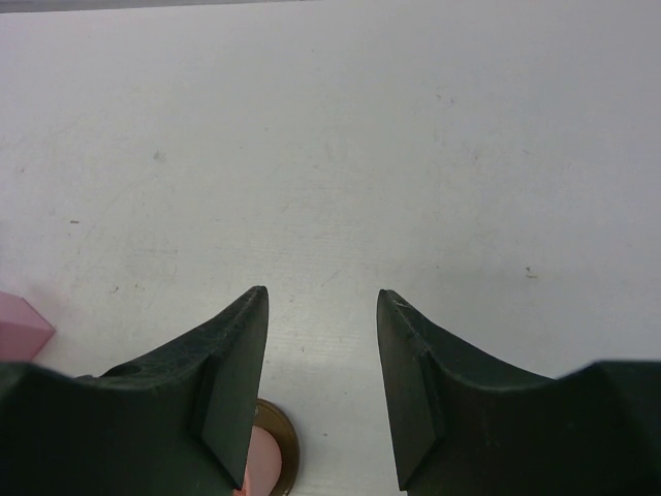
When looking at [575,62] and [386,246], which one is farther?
[575,62]

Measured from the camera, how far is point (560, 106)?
1.509ft

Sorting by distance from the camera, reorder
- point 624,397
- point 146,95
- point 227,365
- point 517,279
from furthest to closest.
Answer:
point 146,95 > point 517,279 > point 227,365 > point 624,397

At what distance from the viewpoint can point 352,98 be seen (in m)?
0.50

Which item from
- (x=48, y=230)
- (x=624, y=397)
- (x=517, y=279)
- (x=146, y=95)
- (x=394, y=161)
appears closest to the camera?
(x=624, y=397)

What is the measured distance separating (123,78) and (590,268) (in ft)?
2.06

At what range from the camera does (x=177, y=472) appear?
0.07m

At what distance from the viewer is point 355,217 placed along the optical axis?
1.467ft

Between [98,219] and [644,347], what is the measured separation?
1.951ft

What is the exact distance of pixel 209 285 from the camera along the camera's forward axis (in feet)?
1.45

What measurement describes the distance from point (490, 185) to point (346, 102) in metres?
0.20

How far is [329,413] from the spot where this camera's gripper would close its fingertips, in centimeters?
27.1

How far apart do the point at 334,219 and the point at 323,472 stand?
0.818 ft

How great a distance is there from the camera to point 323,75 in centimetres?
52.0

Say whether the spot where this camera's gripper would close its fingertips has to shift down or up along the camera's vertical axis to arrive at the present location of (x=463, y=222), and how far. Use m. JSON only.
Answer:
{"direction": "up", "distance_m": 0.044}

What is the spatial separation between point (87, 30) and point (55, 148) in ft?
0.69

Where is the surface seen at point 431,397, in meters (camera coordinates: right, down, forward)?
(0.019, 0.028, 0.074)

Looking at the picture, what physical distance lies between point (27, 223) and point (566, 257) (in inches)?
24.58

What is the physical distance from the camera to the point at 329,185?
0.47 m

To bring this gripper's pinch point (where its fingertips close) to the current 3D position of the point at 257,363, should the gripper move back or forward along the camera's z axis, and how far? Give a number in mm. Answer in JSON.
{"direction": "back", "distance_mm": 20}

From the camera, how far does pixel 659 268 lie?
38.7 centimetres

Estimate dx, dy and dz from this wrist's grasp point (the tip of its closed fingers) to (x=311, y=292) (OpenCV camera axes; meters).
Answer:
(-0.015, 0.030, 0.275)

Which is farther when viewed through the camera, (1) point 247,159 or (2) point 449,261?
(1) point 247,159

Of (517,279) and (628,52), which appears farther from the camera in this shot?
(628,52)

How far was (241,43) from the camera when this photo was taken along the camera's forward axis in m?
0.56

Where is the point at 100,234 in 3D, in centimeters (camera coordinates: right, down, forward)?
(-27.3, -1.5, 48.4)

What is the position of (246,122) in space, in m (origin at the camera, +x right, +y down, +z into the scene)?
(-0.103, -0.156, 0.511)
